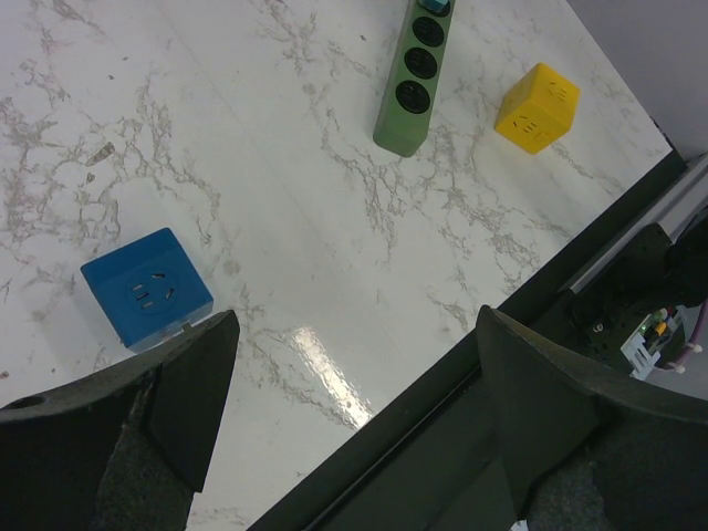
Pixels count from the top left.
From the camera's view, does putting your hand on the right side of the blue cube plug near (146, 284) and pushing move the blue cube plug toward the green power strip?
No

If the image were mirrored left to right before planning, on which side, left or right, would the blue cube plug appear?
Right

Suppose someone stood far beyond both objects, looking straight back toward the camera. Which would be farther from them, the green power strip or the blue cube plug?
The blue cube plug

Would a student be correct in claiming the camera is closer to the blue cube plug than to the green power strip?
Yes

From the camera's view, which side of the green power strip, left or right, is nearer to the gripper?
Left

